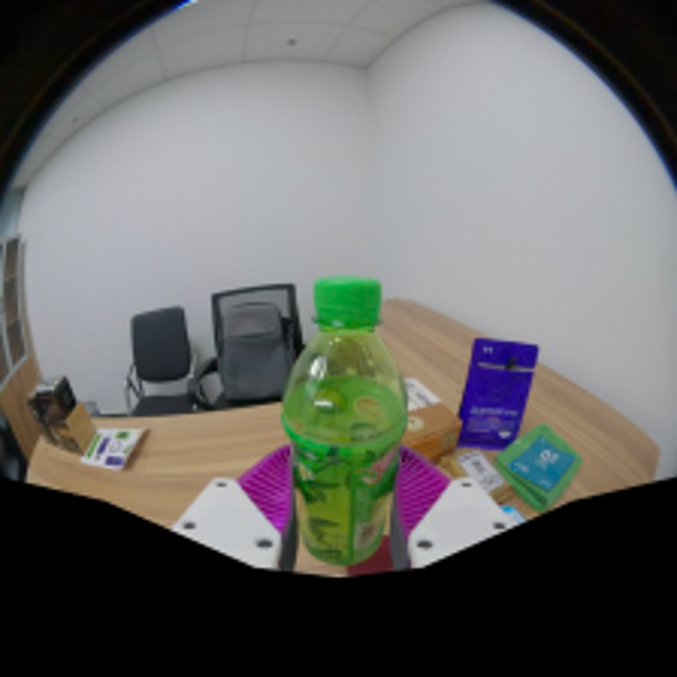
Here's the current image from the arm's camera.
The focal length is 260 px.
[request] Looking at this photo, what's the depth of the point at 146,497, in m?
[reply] roughly 0.274 metres
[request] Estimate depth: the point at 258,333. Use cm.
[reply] roughly 107.5 centimetres
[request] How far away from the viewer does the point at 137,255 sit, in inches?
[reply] roughly 46.9 inches
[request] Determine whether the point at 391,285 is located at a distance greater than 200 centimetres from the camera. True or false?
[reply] false
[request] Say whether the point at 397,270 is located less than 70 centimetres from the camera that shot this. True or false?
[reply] false
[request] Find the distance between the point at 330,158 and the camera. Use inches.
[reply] roughly 53.4 inches
